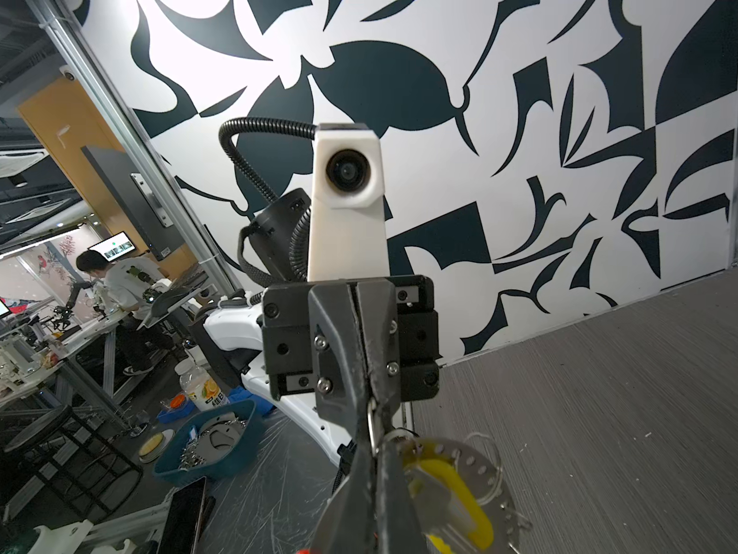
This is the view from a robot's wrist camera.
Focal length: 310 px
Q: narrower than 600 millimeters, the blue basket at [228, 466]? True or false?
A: true
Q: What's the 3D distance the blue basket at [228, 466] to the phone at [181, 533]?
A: approx. 120 millimeters
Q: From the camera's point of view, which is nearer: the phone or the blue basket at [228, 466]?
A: the phone
